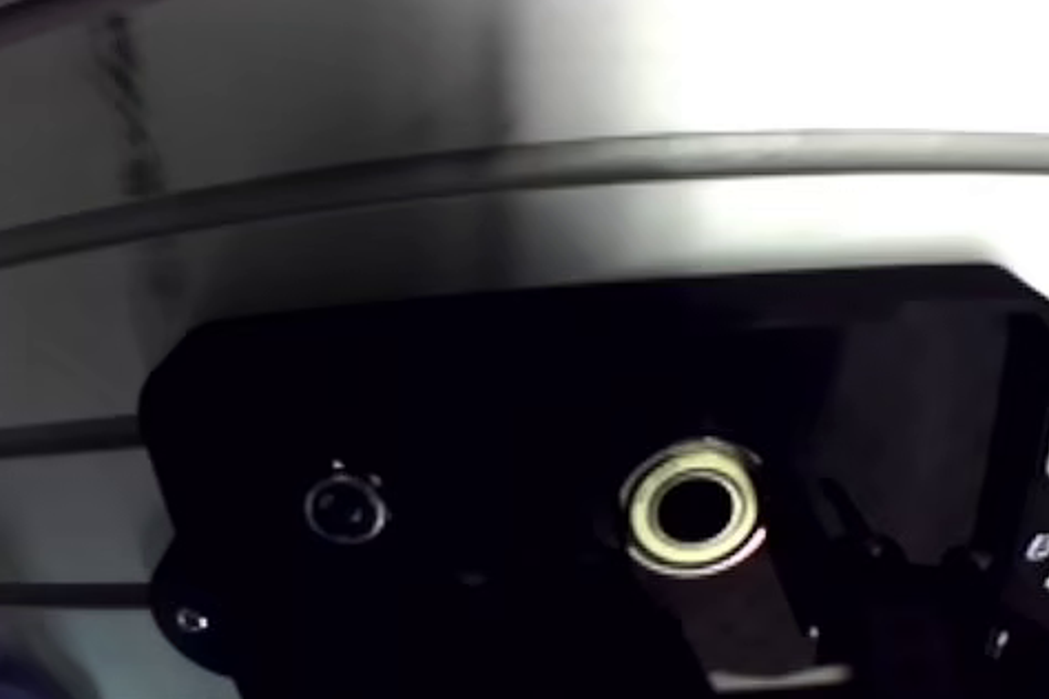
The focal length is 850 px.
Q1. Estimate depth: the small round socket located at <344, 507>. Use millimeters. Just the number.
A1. 181

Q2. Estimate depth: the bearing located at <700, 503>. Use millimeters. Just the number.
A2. 178

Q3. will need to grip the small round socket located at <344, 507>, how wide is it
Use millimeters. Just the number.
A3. 17

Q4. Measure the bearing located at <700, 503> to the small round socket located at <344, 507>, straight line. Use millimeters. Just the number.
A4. 77

